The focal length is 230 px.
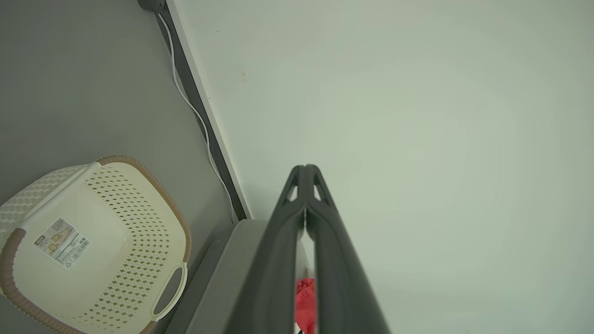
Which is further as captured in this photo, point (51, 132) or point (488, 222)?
point (488, 222)

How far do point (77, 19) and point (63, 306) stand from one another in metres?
0.499

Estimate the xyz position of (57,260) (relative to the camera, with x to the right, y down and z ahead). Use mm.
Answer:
(-391, 164, 344)

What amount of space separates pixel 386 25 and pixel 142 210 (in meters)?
0.629

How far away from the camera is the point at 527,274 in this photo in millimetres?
770

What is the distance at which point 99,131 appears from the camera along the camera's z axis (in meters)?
0.430

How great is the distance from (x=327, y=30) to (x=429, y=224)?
0.718 meters

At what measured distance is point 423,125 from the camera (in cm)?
59.5

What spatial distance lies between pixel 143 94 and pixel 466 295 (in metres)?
1.333

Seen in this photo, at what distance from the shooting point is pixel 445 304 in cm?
94.0

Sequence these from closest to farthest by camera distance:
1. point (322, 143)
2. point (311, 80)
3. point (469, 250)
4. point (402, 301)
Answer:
point (311, 80) → point (322, 143) → point (469, 250) → point (402, 301)

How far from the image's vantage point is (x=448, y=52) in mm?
483

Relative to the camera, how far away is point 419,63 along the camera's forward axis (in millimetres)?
507

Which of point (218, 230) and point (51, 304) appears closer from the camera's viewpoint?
point (51, 304)

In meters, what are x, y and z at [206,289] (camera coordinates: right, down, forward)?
(-0.224, 0.319, 0.551)

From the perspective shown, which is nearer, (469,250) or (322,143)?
(322,143)

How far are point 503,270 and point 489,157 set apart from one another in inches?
20.49

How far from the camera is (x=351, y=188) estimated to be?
0.775 metres

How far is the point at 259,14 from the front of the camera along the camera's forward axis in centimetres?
50.2

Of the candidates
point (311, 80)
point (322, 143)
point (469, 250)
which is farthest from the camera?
point (469, 250)

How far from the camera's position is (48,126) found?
0.347 metres

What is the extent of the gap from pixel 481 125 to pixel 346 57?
0.390 meters

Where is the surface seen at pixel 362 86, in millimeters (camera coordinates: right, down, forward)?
(164, -188, 564)
